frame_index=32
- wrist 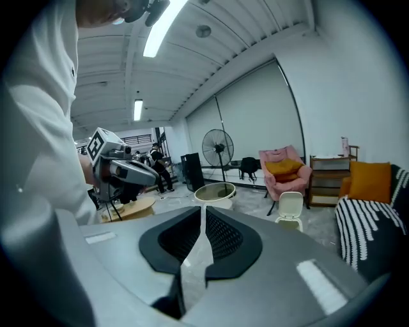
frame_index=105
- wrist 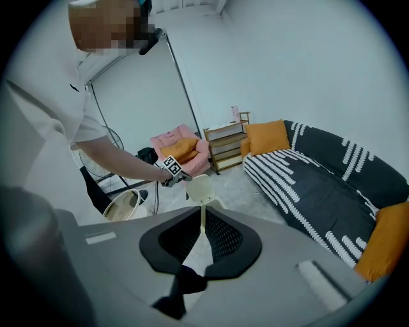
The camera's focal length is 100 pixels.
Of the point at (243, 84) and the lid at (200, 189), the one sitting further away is the point at (243, 84).
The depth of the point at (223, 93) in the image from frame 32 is 2.23m.
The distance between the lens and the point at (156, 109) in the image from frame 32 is 3.02m.
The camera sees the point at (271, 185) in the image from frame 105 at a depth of 0.69m.
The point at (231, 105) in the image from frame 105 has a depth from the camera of 1.43m.
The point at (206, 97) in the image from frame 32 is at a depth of 2.56m.
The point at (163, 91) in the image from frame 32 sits 2.20m from the camera.
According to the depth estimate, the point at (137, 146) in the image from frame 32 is 4.31m from the camera.
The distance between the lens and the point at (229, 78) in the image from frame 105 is 1.23m.
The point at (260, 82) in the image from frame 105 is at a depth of 1.05m.
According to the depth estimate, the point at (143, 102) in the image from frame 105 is 1.39m from the camera.
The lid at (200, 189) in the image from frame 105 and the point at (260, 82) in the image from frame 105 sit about 1.61m from each other.
